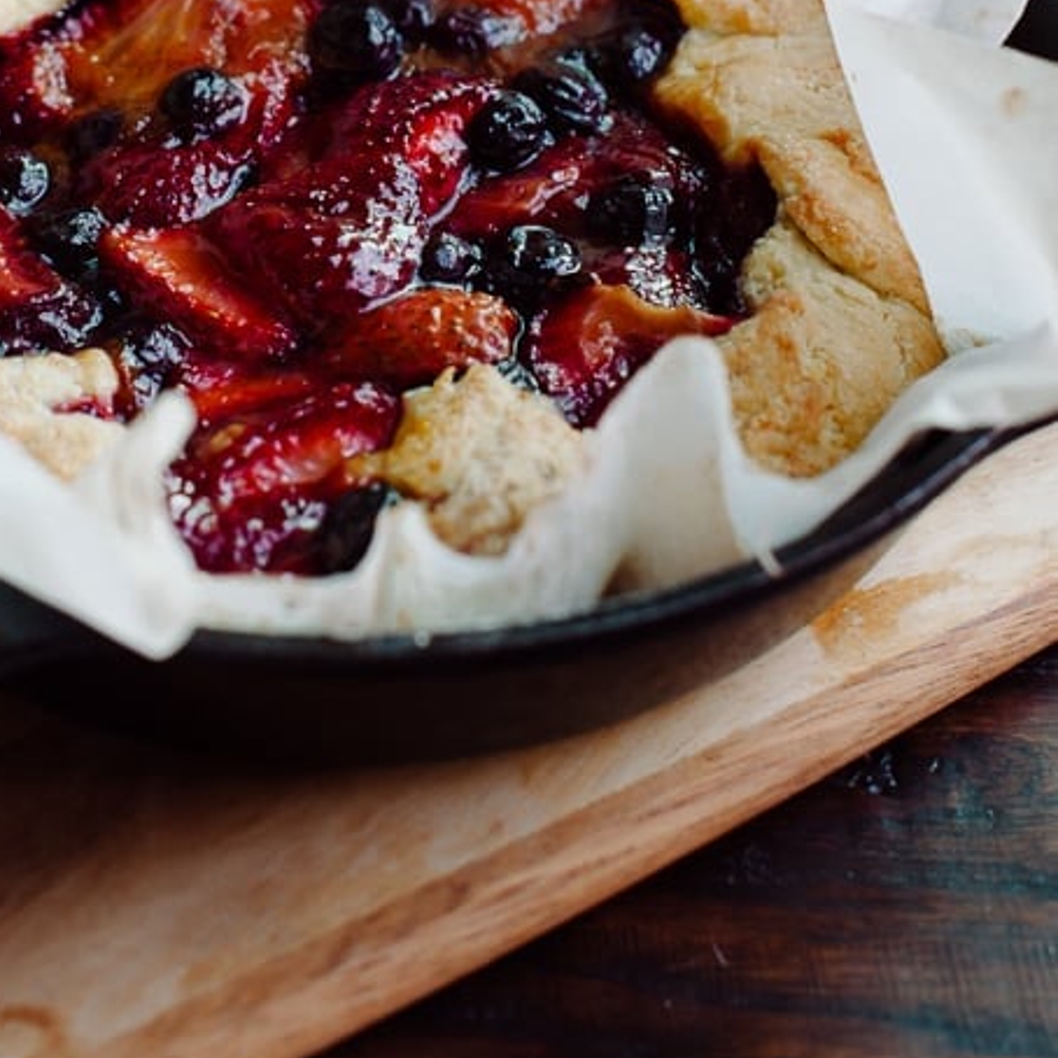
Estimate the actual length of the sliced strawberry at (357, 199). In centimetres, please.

4.7 centimetres

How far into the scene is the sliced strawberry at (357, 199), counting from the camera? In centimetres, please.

57.7 centimetres

